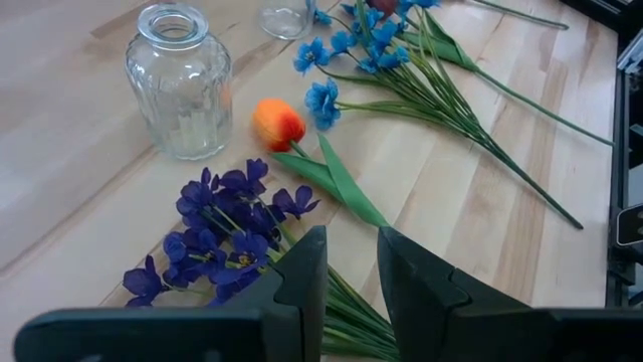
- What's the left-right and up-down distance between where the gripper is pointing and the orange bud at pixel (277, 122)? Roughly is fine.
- Left by 46 mm, up by 15 mm
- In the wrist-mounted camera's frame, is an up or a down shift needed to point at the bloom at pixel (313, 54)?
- Up
